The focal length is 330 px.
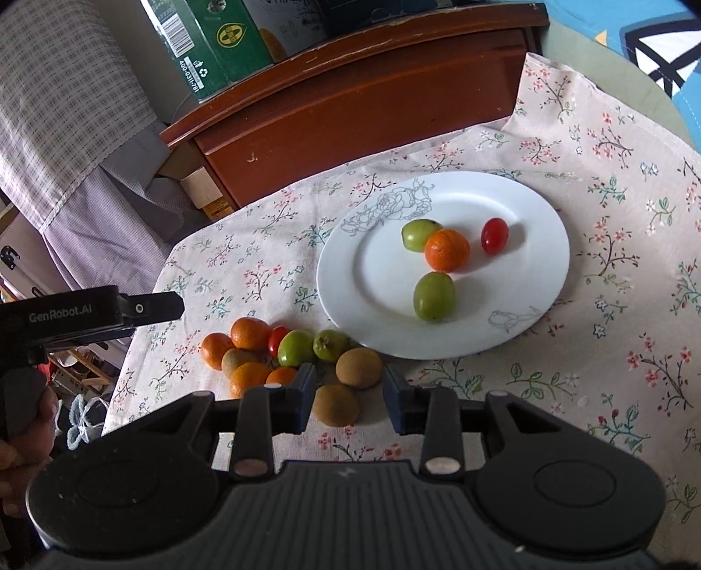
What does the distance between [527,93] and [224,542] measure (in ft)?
1.350

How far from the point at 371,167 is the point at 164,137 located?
27.5 cm

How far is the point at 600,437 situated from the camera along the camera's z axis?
0.125m

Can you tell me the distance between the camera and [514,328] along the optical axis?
17.7cm

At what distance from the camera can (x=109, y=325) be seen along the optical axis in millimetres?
133

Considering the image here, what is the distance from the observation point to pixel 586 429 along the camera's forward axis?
132 millimetres

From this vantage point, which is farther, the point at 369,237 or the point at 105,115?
the point at 105,115

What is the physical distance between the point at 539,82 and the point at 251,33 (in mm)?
308

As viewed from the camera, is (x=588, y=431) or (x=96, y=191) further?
(x=96, y=191)

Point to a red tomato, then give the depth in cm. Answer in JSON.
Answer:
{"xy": [495, 235], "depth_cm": 22.2}

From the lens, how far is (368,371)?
19.6 centimetres

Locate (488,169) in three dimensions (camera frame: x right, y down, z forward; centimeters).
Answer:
(15.1, -13.4, 30.5)

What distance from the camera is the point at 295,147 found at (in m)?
0.377

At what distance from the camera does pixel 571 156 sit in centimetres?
26.1

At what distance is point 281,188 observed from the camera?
420 millimetres

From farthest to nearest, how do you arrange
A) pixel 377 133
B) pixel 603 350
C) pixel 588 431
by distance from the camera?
1. pixel 377 133
2. pixel 603 350
3. pixel 588 431

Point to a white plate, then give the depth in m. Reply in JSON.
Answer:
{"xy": [376, 280], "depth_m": 0.260}

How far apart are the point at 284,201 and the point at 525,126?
1.053 ft

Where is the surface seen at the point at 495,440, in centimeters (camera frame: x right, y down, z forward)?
(3.7, 3.6, 6.9)
